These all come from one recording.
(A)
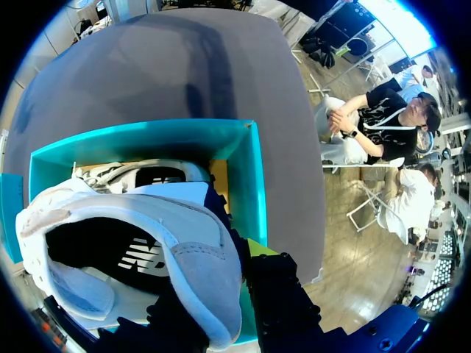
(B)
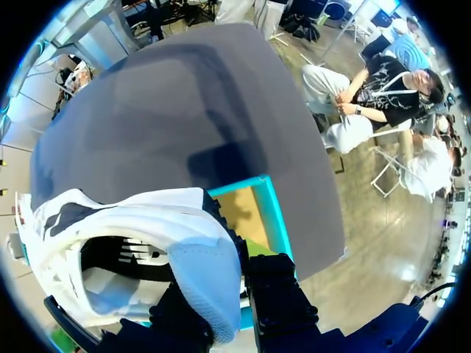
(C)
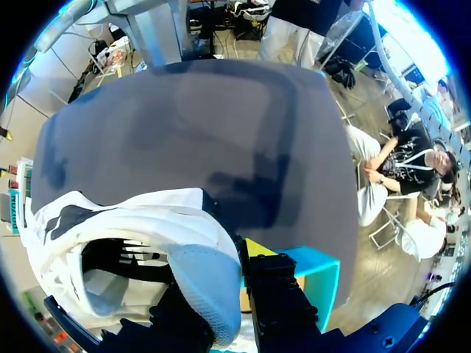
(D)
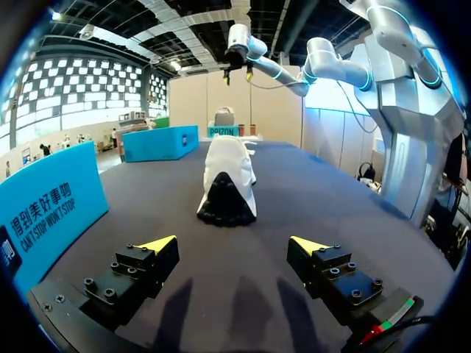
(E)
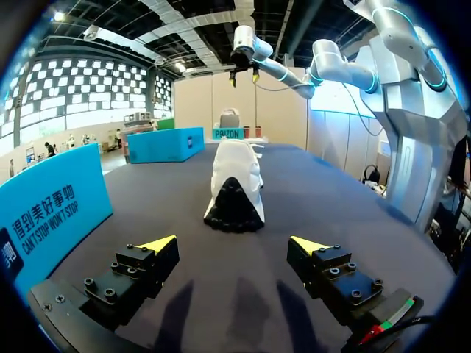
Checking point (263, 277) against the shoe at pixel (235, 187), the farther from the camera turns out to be the shoe at pixel (235, 187).
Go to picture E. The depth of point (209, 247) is 18.3 cm.
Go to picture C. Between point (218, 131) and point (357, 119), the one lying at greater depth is point (357, 119).
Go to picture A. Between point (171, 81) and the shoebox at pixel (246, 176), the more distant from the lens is point (171, 81).
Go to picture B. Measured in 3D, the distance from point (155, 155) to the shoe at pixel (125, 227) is 33.5 cm.
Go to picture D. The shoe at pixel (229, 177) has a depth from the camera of 19.3 cm.
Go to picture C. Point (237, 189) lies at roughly 37.9 cm from the camera.
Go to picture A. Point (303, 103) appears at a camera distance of 34.7 cm.
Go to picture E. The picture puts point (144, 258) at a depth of 6.0 cm.
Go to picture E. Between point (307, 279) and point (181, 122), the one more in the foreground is point (307, 279).
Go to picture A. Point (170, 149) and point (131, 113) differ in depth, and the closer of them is point (170, 149).
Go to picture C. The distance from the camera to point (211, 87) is 41.8 cm.
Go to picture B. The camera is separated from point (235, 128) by 37.4 cm.
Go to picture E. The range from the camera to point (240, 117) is 234.8 cm.
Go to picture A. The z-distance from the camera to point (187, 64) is 28.5 cm.
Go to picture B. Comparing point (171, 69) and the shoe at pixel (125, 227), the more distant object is point (171, 69).
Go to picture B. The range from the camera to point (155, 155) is 36.1 cm.
